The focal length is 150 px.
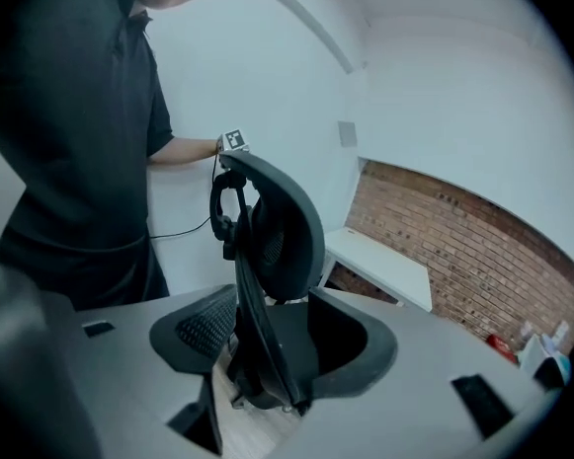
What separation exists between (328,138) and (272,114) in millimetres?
537

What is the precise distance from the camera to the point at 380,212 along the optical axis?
124.8cm

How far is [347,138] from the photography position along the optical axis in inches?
43.23

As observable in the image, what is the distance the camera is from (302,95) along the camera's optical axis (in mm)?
696

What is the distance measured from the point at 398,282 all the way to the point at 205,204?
3.546 ft

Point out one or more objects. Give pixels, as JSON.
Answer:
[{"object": "backrest", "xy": [281, 225]}]

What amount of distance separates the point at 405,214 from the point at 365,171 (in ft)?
1.75

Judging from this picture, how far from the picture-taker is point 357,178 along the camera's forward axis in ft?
4.31

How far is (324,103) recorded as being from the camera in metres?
0.83

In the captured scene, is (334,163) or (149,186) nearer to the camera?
(149,186)

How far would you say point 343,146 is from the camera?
1.15 m

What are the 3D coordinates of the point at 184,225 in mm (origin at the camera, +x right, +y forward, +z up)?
(-436, 553, 11)

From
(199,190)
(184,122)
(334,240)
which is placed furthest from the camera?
(334,240)

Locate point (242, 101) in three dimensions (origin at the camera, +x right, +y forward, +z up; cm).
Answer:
(-18.7, 50.5, 56.5)

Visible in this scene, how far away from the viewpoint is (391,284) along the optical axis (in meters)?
0.72

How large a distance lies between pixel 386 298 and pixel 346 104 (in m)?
1.80

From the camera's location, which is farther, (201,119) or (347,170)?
(347,170)

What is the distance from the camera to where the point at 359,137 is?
1106 mm
